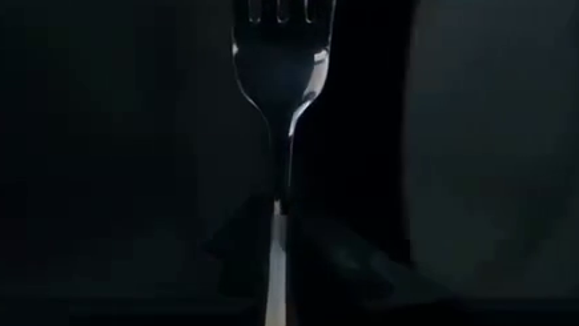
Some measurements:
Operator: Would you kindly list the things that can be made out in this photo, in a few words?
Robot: A fork, dark indistinct shapes
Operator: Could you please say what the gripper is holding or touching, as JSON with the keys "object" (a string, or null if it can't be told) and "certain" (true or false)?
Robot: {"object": null, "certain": false}
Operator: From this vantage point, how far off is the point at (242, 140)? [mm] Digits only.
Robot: 142
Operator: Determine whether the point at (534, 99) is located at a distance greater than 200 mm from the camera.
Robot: Yep.
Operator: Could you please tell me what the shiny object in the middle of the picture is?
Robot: It is a metal fork.
